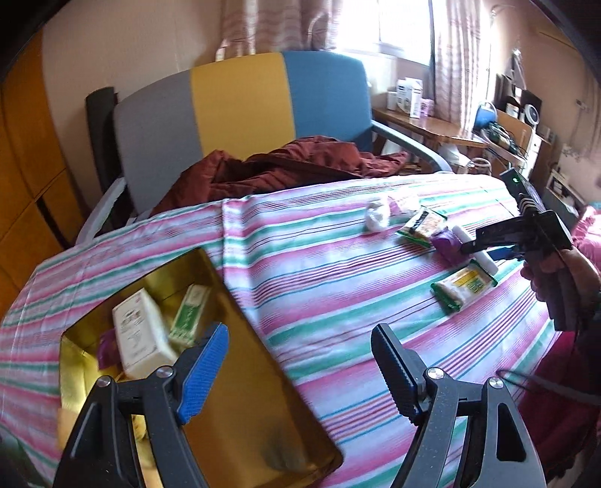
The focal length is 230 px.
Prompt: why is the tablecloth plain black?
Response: it isn't, it's striped in several colours

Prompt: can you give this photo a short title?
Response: robot gripper over a striped table

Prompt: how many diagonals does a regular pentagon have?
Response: five

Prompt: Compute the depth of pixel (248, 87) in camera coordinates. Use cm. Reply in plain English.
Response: The estimated depth of pixel (248, 87) from the camera is 68.7 centimetres.

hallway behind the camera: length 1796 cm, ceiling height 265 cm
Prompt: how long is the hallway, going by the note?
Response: the note says the hallway is 1796 cm long.

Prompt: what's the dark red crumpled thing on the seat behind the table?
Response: some bunched-up fabric, maybe a jacket or blanket

